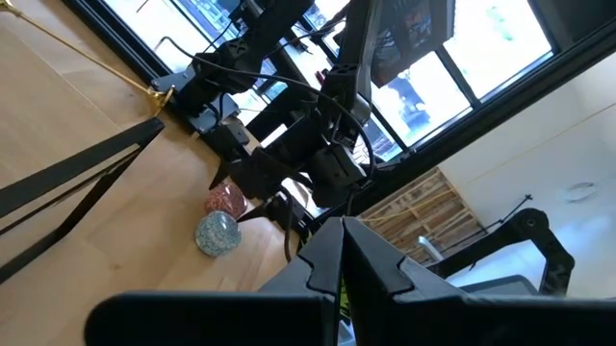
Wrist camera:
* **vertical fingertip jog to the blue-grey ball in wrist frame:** Down by 0.167 meters
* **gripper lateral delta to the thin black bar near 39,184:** Left by 0.143 meters
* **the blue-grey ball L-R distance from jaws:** Left by 0.141 meters
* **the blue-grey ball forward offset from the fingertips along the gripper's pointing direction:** 0.280 meters
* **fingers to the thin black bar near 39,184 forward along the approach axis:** 0.043 meters
